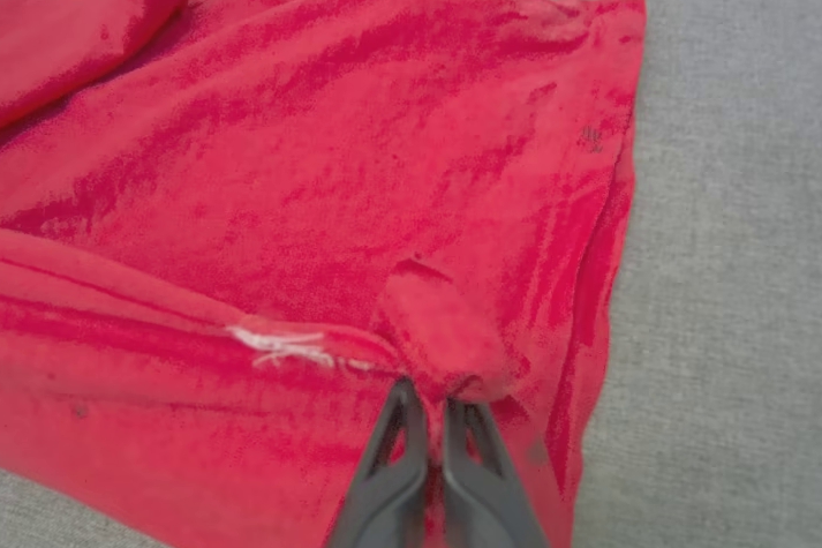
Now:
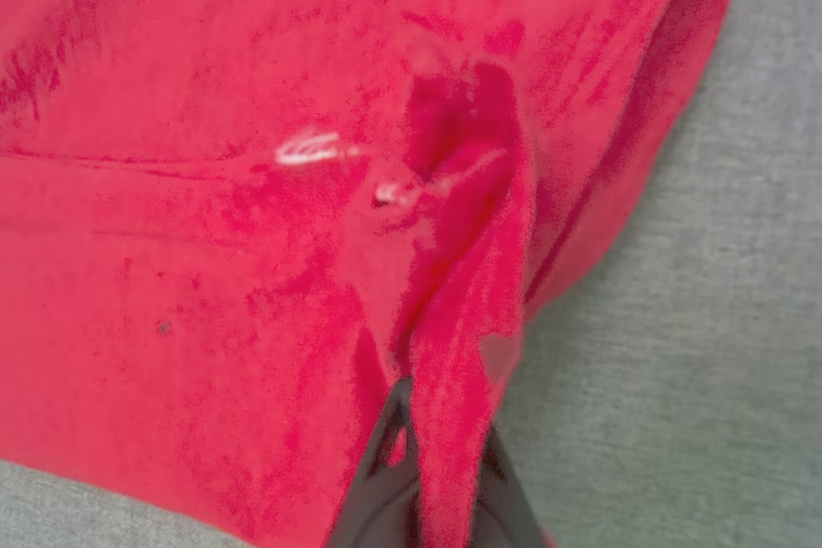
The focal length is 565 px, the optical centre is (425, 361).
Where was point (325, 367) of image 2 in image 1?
[315, 443]
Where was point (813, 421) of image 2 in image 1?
[665, 504]
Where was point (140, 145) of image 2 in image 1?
[178, 264]
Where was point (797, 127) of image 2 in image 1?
[650, 309]
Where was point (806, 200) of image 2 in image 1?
[657, 355]
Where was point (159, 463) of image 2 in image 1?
[152, 518]
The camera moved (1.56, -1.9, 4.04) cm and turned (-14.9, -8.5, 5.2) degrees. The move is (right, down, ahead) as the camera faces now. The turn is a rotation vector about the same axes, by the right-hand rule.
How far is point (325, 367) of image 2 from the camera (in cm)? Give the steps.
In image 1: (315, 443)
Lens distortion: small
Without the rotation = (315, 443) rotated by (14.9, 8.5, -5.2) degrees = (402, 301)
Parallax in x = 402 − 325 = 77 px
Pixels from centre = 402 − 425 = -23 px
Depth = (focal length × move right − pixels from centre × move ahead) ÷ parallax = (565 × 1.56 − (-23) × 4.04) ÷ 77 = (881.4 − (-92.92)) ÷ 77 = 974.32 ÷ 77 = 12.7 cm
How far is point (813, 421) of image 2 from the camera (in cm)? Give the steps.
In image 1: (665, 504)
Lens distortion: small
Without the rotation = (665, 504) rotated by (14.9, 8.5, -5.2) degrees = (769, 332)
Parallax in y = 332 − 421 = -89 px
Pixels from centre = 332 − 361 = -29 px
Depth = (focal length × move down − pixels from centre × move ahead) ÷ parallax = (565 × (-1.9) − (-29) × 4.04) ÷ (-89) = (-1073.5 − (-117.16)) ÷ (-89) = -956.34 ÷ (-89) = 10.7 cm
